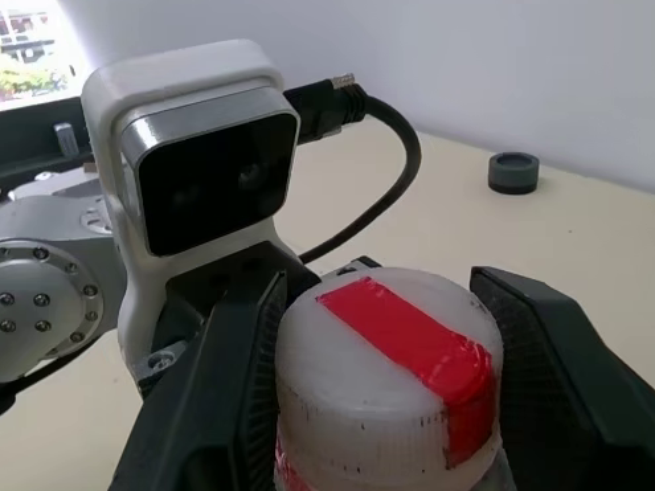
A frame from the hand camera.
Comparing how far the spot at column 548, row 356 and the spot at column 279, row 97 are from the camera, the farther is the spot at column 279, row 97.
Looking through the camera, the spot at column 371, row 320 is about 0.085 metres away.
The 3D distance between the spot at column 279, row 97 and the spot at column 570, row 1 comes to 0.617 metres.
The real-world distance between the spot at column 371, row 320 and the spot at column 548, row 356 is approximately 0.027 metres.
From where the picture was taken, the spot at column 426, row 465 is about 0.075 metres away.
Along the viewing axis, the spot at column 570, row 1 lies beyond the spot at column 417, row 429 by 0.536 metres.
